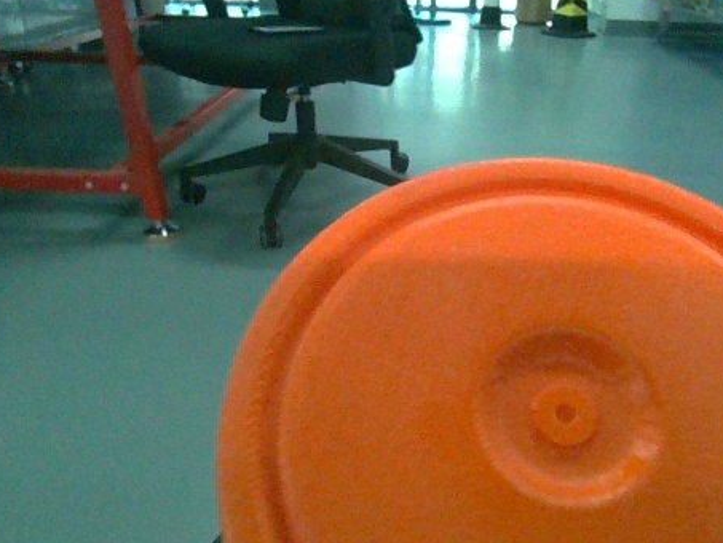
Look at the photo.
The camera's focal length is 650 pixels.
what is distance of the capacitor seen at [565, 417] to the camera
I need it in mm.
about 64 mm

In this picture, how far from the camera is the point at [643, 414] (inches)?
about 2.5 in

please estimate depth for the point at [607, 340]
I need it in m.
about 0.065 m

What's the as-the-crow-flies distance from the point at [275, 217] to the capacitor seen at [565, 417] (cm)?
about 141.2 cm

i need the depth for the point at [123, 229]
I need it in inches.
about 62.8 in

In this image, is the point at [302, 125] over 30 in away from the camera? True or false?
true

